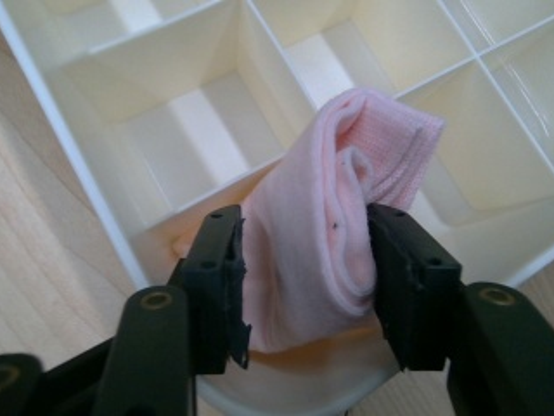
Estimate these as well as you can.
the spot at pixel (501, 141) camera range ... 5.6 inches.
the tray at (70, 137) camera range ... 3.2 inches.
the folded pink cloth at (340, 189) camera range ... 3.3 inches.
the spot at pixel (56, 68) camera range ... 4.2 inches.
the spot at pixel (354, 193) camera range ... 3.3 inches.
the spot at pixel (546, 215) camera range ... 4.6 inches.
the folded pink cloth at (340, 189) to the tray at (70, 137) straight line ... 2.3 inches.
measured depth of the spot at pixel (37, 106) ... 6.3 inches.
